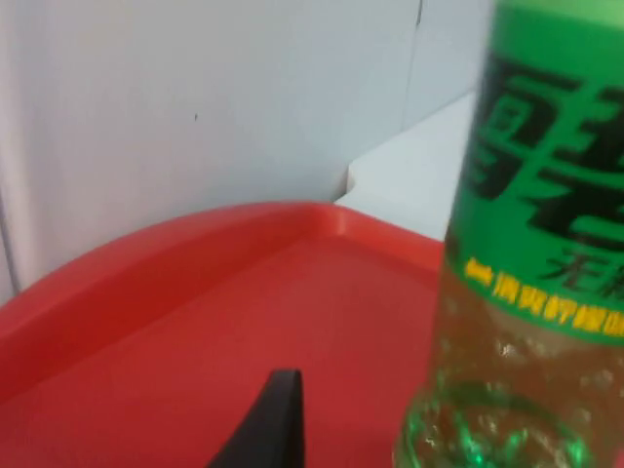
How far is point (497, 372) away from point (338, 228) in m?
0.202

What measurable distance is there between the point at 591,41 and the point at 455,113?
1.697 feet

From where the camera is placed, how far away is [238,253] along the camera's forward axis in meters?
0.300

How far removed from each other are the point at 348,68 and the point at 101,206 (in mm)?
206

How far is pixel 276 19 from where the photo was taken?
30.9cm

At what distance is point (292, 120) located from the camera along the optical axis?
361 mm

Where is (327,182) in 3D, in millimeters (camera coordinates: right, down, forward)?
(8, -46, 439)

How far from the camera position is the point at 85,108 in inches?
9.04

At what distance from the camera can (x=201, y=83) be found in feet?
0.914

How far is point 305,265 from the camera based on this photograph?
0.314 m

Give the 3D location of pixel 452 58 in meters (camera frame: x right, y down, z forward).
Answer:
(0.127, -0.172, 0.556)

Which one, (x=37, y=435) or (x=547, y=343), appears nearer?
(x=547, y=343)

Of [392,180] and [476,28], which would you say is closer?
[392,180]

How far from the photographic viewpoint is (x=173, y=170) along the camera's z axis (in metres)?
0.286

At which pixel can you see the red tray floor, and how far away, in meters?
(147, 341), 0.248 meters

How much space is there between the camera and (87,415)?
0.210 meters

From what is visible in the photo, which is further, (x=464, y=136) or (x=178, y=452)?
(x=464, y=136)

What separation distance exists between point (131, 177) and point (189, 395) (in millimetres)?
101
